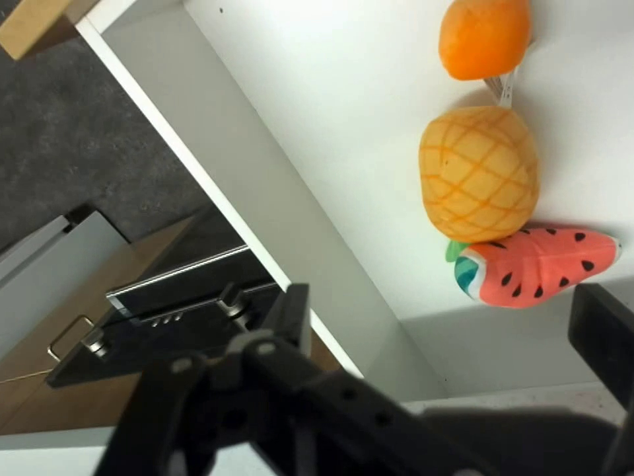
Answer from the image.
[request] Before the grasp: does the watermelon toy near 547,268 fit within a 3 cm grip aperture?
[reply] no
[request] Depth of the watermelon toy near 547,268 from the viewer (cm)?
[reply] Its depth is about 34.8 cm.
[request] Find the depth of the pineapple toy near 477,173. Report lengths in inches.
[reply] The depth is 11.5 in.
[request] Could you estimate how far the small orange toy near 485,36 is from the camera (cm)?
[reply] Looks like 26.9 cm.
